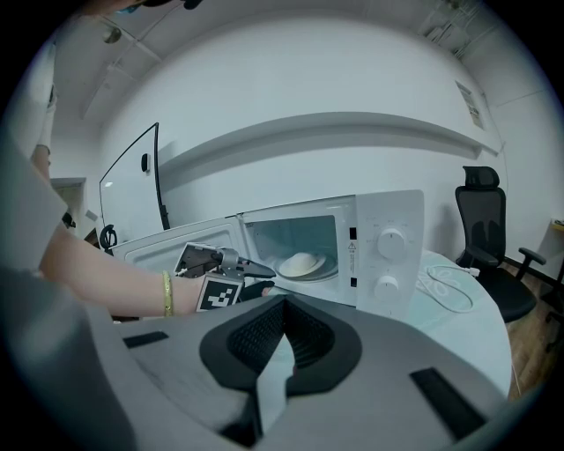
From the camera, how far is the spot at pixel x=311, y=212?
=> About 0.260 meters.
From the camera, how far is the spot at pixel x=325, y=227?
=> About 0.517 meters.
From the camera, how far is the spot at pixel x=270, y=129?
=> About 0.691 meters.
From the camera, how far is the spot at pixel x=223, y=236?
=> About 0.375 meters.
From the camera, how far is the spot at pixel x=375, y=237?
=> About 0.171 meters.
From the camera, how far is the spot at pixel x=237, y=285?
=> About 0.174 meters.
